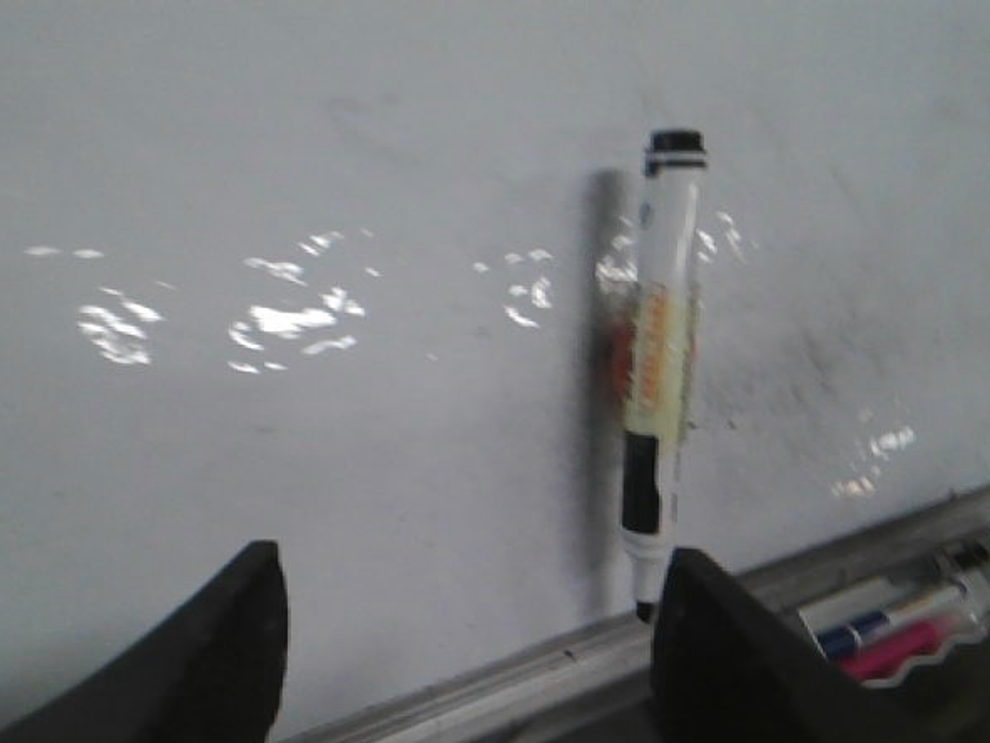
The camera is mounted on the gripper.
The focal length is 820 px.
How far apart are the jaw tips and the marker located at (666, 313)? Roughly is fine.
12 centimeters

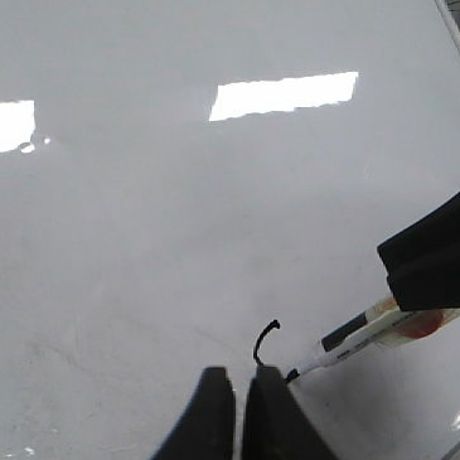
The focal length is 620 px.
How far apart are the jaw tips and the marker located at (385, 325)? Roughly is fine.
21 centimeters

